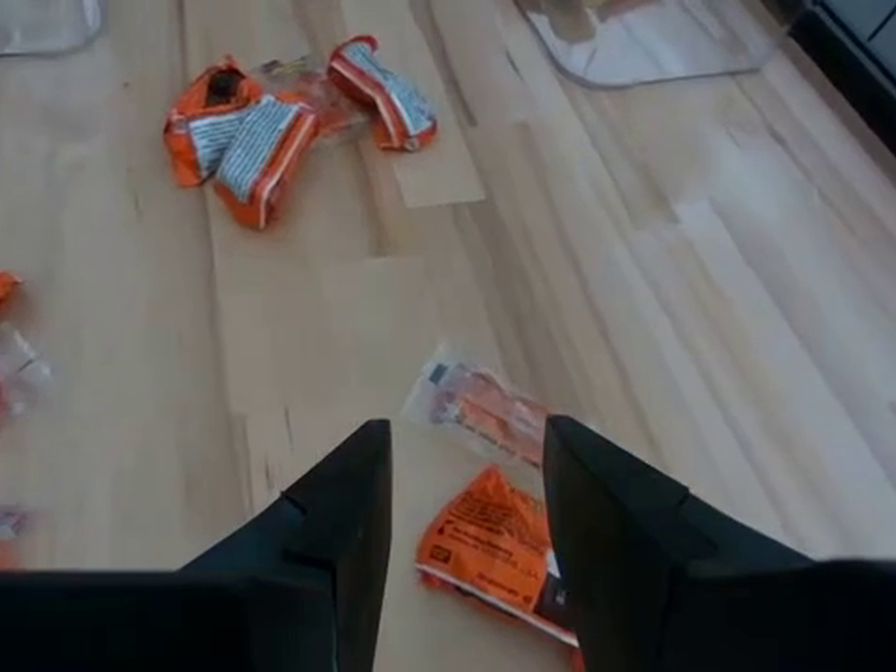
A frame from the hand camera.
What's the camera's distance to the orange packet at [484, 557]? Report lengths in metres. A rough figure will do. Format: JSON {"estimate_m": 0.20}
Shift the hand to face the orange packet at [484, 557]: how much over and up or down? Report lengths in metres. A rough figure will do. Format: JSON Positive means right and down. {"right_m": 0.02, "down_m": 0.08}
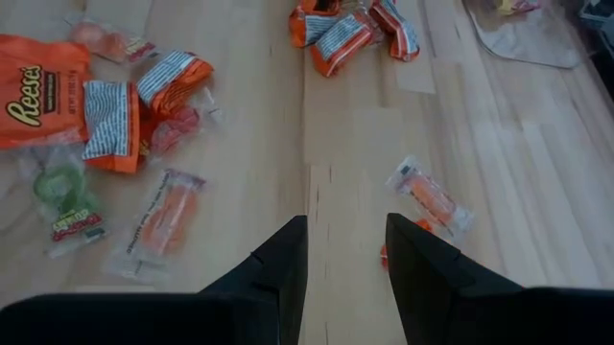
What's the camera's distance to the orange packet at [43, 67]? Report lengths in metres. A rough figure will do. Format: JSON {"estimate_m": 0.21}
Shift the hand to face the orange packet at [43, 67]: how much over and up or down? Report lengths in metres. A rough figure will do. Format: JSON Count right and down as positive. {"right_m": -0.19, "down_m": -0.05}
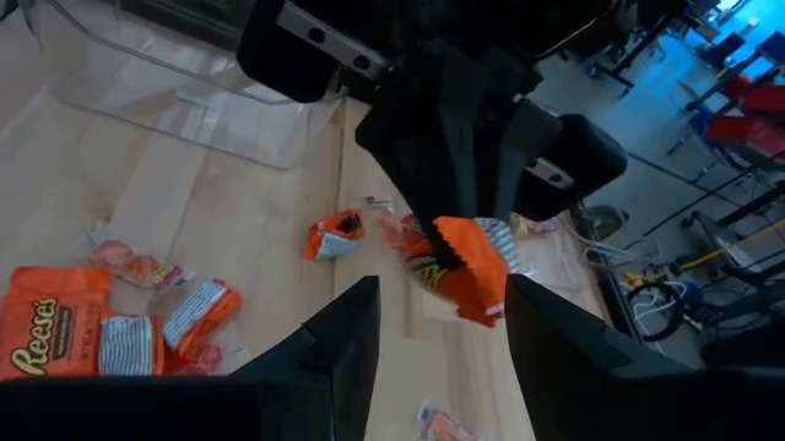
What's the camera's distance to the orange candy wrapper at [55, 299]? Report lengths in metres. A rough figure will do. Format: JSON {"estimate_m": 0.25}
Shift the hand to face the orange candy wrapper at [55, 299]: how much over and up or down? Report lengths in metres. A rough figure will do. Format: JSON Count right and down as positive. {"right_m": -0.23, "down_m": 0.08}
